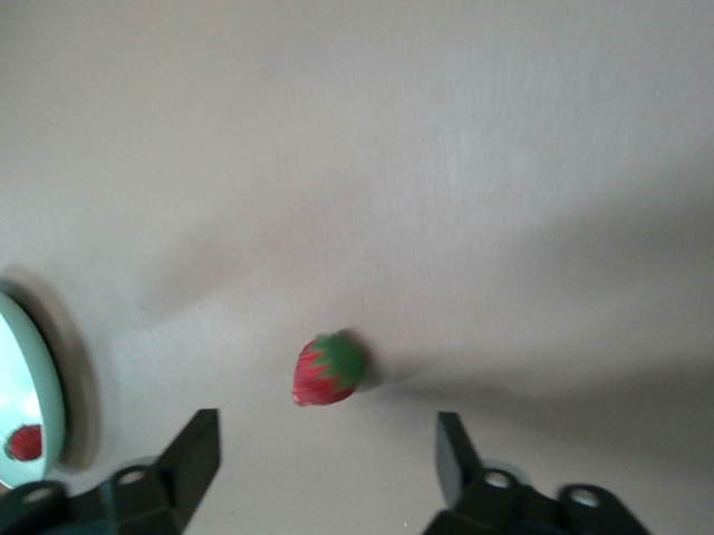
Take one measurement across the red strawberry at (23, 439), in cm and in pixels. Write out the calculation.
Physical size ≈ 2.8 cm
Edge pixels: (23, 427), (23, 460)
Size in the image = 460 − 427 = 33 px
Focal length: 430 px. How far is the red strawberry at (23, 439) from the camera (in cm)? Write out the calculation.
Distance from the camera = focal length × physical size ÷ size in the image = 430 × 2.8 ÷ 33 = 36.5 cm
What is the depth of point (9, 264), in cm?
39.8
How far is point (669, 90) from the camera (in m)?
0.133
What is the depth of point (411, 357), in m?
0.195
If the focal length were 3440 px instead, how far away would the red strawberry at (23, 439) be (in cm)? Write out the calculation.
Distance from the camera = focal length × physical size ÷ size in the image = 3440 × 2.8 ÷ 33 = 291.9 cm
